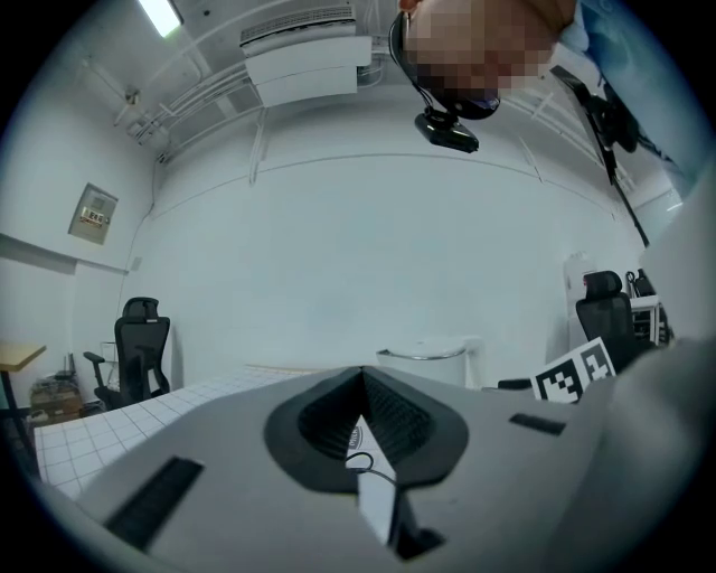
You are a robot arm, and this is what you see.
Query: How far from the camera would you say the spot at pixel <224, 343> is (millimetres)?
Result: 868 millimetres.
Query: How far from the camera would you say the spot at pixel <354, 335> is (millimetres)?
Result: 852 millimetres.
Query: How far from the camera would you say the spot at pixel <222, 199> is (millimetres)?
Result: 1027 millimetres.
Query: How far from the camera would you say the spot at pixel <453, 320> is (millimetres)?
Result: 840 millimetres.
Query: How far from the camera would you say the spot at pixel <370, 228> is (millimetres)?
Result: 933 millimetres.
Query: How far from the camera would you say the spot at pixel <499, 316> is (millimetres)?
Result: 829 millimetres.
